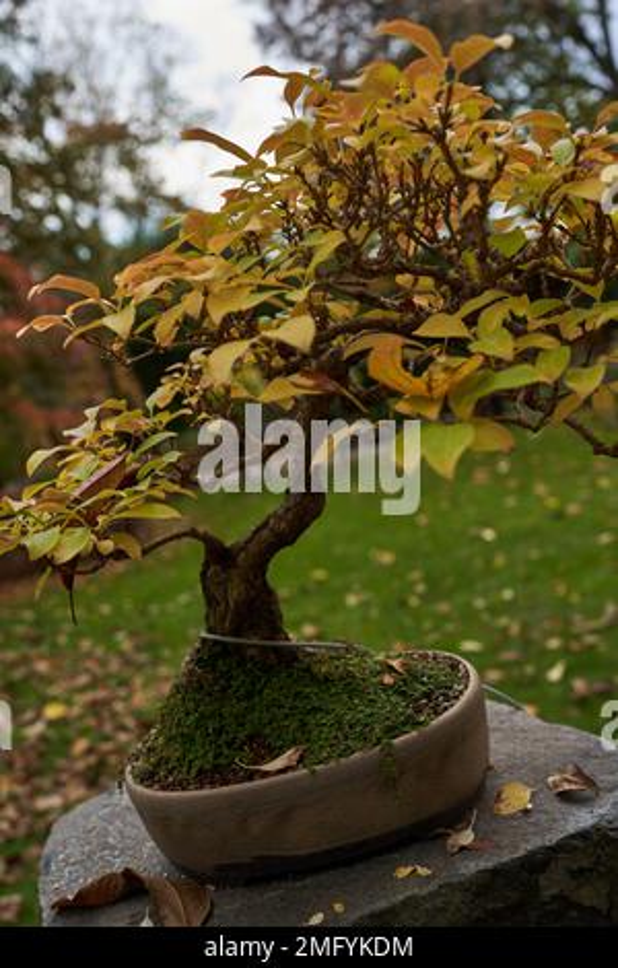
Work out how far the pot rim is from the camera's viewpoint. Report lengths in m. Answer in a sentence. -> I'd estimate 1.40 m.
Please, the length of the pot rim? Report lengths in m. Tell me briefly. -> Estimated 0.32 m.
